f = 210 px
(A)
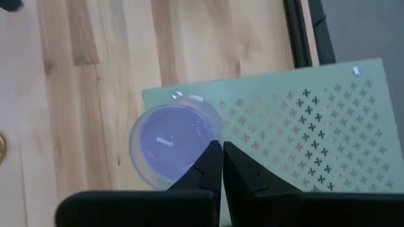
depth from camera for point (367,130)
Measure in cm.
19.1 cm

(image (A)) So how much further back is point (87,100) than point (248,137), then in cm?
13.8 cm

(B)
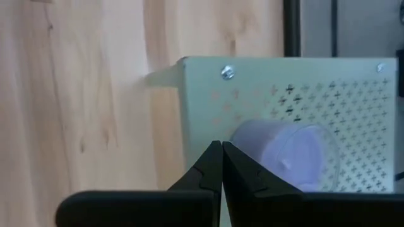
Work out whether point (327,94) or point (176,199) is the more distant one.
point (327,94)

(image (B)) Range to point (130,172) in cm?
25.6 cm

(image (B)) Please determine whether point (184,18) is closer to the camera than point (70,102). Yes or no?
no

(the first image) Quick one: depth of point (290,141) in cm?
18.4 cm

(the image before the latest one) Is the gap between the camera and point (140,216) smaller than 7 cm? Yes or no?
yes

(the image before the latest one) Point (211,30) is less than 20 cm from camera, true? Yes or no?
no

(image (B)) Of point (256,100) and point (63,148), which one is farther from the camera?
point (63,148)

